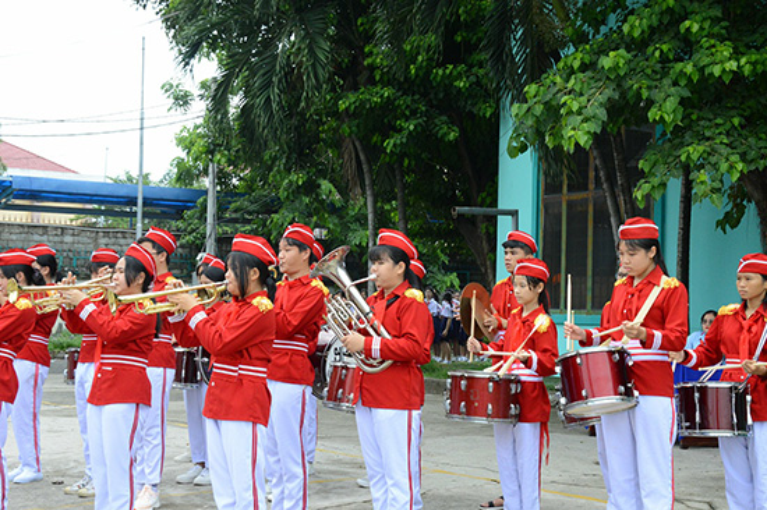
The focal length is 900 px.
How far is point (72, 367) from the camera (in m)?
8.562
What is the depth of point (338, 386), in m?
6.586
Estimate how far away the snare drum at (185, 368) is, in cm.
801.6
